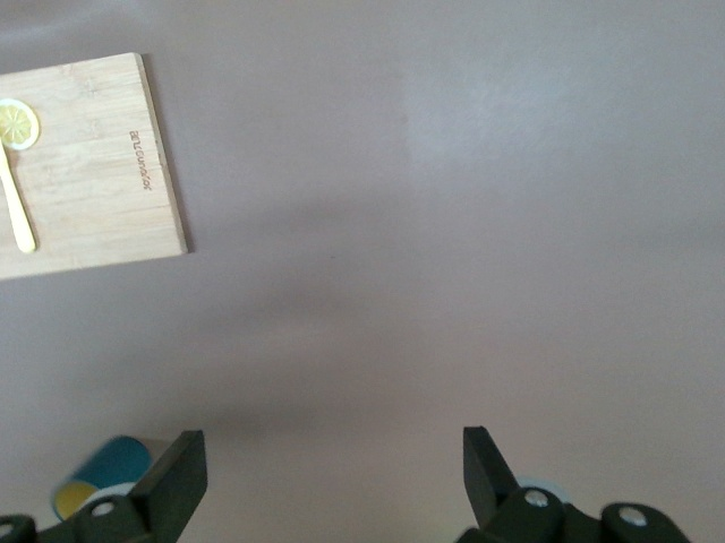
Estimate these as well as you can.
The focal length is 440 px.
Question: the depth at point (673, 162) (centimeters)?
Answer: 48.5 cm

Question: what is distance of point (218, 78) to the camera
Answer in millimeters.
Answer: 500 mm

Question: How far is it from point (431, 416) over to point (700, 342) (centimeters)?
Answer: 34.8 cm

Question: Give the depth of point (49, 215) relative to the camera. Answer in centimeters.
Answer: 53.9 cm

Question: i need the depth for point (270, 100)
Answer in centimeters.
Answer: 50.2 cm

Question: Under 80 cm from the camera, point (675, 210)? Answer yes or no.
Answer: Yes

